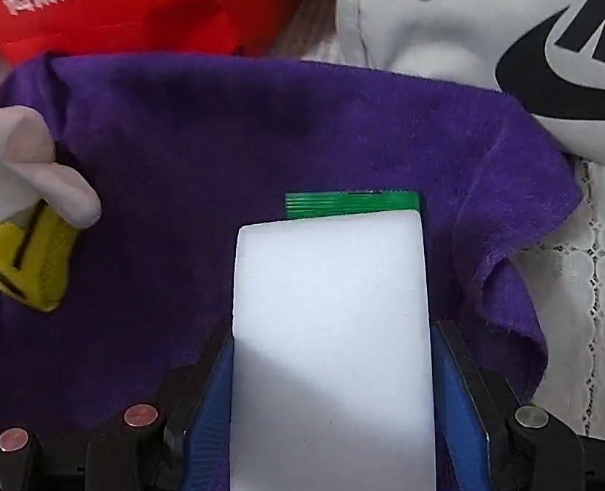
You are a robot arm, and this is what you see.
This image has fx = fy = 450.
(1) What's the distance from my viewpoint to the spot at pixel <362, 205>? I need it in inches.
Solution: 7.1 in
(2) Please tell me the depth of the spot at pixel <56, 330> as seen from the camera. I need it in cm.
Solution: 19.3 cm
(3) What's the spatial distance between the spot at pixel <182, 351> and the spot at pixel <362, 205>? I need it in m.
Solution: 0.096 m
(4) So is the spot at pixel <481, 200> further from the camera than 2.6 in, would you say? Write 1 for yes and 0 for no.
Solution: 1
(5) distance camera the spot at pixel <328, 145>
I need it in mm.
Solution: 193 mm
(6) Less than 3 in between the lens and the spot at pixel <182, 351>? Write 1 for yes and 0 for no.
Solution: 0
